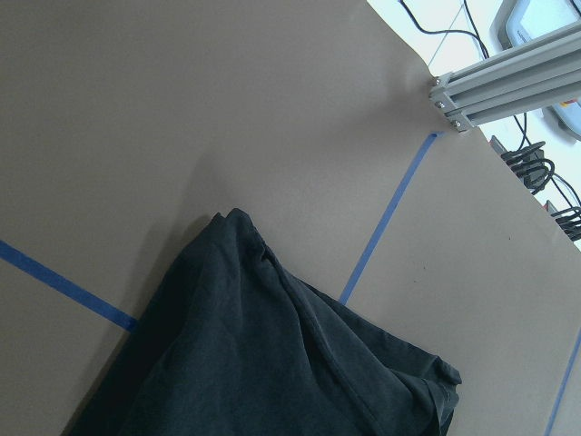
Which has the lower depth value, the spot at (349, 163) or the spot at (16, 176)?
1: the spot at (349, 163) 2: the spot at (16, 176)

2

Who's farther from the camera here, the spot at (536, 22) or the spot at (567, 415)?
1: the spot at (567, 415) 2: the spot at (536, 22)

2

What's the distance from my viewpoint to the spot at (408, 31)?
1: 12.7 inches 2: 24.8 inches

2

Q: distance between the spot at (536, 22) and the spot at (408, 31)?
1: 7.2 inches 2: 11.1 inches

2

Please tell me the depth of the spot at (141, 268) as seen from the camera.
1: 7.5 inches 2: 13.2 inches

2

I need to know if the spot at (428, 276) is closer than 10 inches to the camera.
1: No 2: Yes

1

I want to know how far the spot at (567, 415) is from the spot at (428, 276).
1: 7.2 inches 2: 3.8 inches 3: 13.4 inches

3

Estimate the true distance between the spot at (16, 176) and the spot at (141, 268).
1: 2.1 inches 2: 4.3 inches

2

